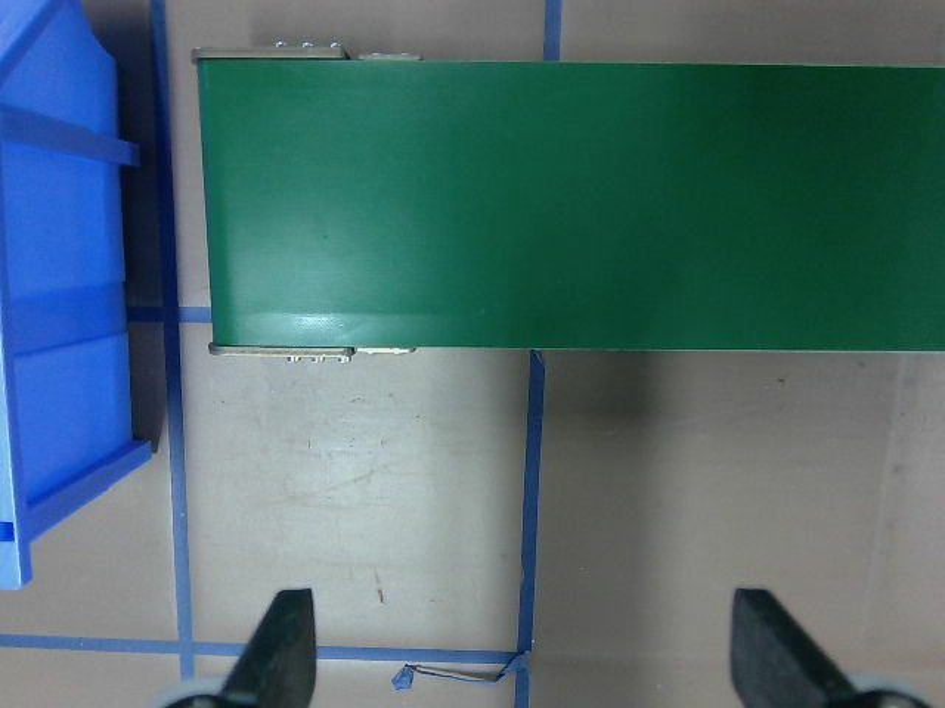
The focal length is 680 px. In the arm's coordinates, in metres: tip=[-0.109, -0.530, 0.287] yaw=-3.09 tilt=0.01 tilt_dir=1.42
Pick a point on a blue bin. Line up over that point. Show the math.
Blue bin: at (67, 446)
Going straight down, the gripper lands at: (499, 389)
Error right in the image ≈ -0.242 m
Error up in the image ≈ -0.013 m
Image right, in the arm's axes = (cos(yaw), sin(yaw)) = (cos(-3.09), sin(-3.09)) = (-0.999, -0.052)
Image up, in the arm's axes = (-sin(yaw), cos(yaw)) = (0.052, -0.999)
Move = error right * image right + error up * image up = -0.242 * (-0.999, -0.052) + (-0.013) * (0.052, -0.999) = (0.241, 0.026) m
Target = tip + move = (-0.109, -0.530) + (0.241, 0.026) = (0.132, -0.504) m
Distance to move = sqrt(0.241^2 + 0.026^2) = 0.242 m
Lined up before the move (within 0.02 m)? 0.242 >= 0.02, so no
